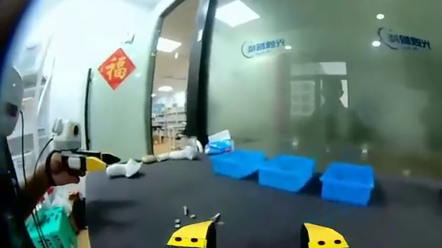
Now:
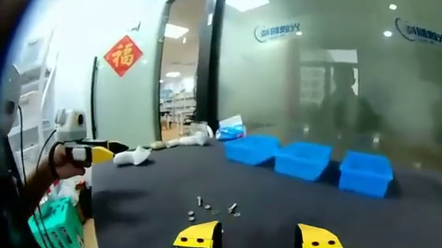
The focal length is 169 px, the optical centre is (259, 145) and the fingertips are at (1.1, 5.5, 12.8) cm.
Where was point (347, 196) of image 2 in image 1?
[331, 205]
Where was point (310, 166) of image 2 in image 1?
[293, 178]
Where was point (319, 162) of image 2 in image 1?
[302, 174]
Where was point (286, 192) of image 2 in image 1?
[269, 203]
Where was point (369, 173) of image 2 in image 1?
[352, 183]
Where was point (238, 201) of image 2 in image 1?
[222, 211]
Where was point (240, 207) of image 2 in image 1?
[224, 217]
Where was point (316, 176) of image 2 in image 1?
[299, 187]
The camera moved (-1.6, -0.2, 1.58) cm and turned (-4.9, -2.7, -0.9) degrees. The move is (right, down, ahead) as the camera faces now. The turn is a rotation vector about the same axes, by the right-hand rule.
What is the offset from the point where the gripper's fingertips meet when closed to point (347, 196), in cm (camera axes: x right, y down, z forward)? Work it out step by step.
Same point in image 1: (331, 205)
Lens distortion: too large to triangulate
Depth by eye ≈ 29.7 cm
Right of the camera ≈ 17.6 cm
Down from the camera ≈ 10.3 cm
Offset = (right, down, depth) - fingertips = (17.6, 10.3, 29.7) - (1.1, 5.5, 12.8) = (16.5, 4.8, 16.9) cm
Would closing now pinch that exact spot? no
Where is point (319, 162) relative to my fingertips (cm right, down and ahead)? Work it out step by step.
Same point in image 1: (302, 174)
Lens distortion: small
Without the rotation = (302, 174) rotated by (4.9, 2.7, 0.9) degrees = (310, 160)
Disparity in x = 310 - 319 = -9 px, too small to triangulate
Depth by eye ≈ 35.7 cm
Right of the camera ≈ 13.2 cm
Down from the camera ≈ 3.7 cm
Offset = (right, down, depth) - fingertips = (13.2, 3.7, 35.7) - (1.1, 5.5, 12.8) = (12.1, -1.8, 22.9) cm
Would closing now pinch that exact spot? no
